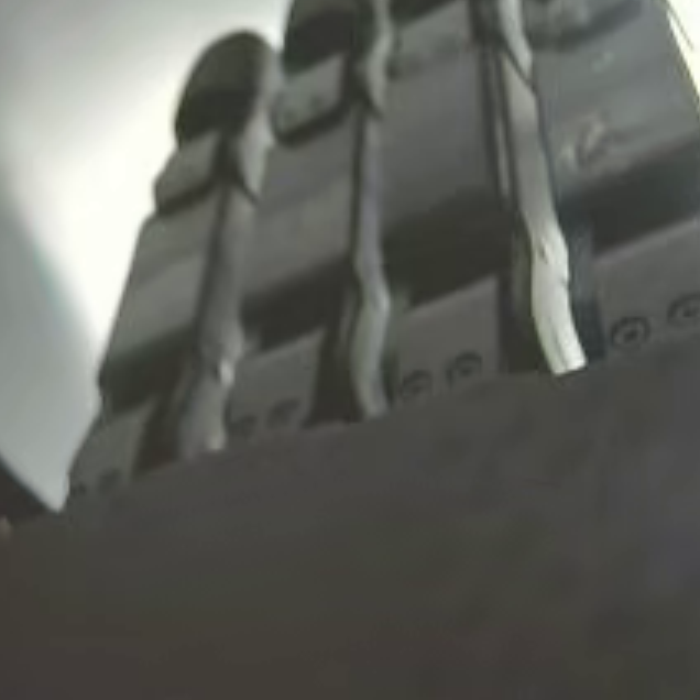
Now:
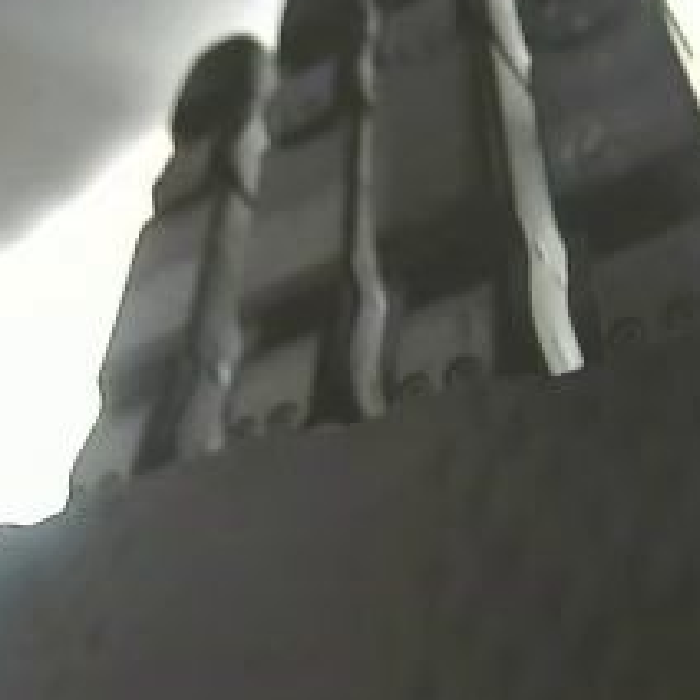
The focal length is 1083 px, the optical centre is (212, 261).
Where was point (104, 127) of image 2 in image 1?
out of view
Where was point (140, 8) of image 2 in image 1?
out of view
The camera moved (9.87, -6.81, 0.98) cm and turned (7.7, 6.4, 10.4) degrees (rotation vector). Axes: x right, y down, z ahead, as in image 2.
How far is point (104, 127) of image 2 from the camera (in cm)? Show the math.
Match in image 1: out of view, so can't triangulate
Depth ≈ 38.5 cm
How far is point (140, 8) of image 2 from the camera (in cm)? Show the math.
Match in image 1: out of view, so can't triangulate
Depth ≈ 35.8 cm
